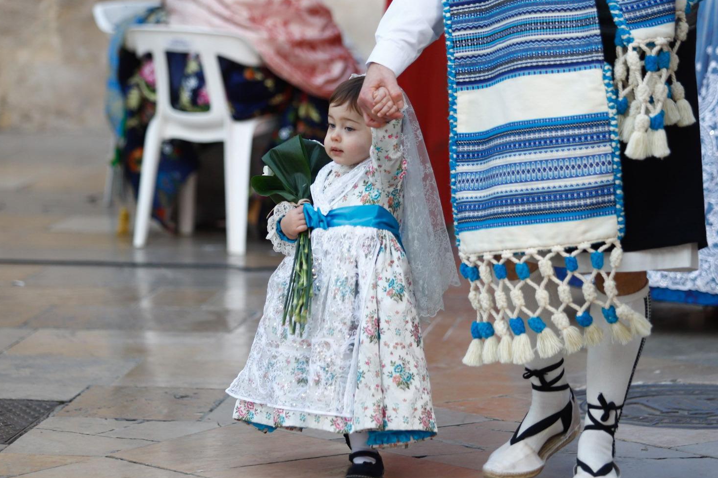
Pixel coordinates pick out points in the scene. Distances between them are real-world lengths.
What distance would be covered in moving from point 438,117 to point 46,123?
399 inches

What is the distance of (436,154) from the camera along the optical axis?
38.1 ft

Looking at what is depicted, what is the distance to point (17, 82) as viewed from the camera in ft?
70.4

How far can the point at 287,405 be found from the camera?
5766 millimetres

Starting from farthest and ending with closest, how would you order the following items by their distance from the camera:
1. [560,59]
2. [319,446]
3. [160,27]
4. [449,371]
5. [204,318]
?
1. [160,27]
2. [204,318]
3. [449,371]
4. [319,446]
5. [560,59]

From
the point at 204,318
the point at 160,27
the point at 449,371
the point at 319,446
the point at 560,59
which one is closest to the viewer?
the point at 560,59

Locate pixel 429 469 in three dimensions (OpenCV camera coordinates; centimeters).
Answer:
(15, 51, 597)

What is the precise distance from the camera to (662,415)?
6.95 metres

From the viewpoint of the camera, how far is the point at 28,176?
17256mm

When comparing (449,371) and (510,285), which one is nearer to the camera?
(510,285)

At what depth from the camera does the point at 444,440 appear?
648 centimetres

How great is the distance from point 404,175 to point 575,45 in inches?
34.5

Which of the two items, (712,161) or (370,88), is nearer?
(370,88)

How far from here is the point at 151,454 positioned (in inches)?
243

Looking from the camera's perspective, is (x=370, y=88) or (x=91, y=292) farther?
(x=91, y=292)

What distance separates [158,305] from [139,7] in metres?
4.95

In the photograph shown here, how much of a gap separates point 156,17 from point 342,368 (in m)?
7.61

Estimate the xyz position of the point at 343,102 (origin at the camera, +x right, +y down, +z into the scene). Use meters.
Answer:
(-0.03, -0.30, 5.94)

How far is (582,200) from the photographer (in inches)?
202

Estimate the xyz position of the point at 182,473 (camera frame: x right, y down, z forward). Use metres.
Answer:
(-0.38, 0.50, 5.82)

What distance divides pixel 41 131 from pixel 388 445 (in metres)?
16.2

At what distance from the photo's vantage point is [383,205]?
5890mm

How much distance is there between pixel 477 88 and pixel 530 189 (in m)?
0.31
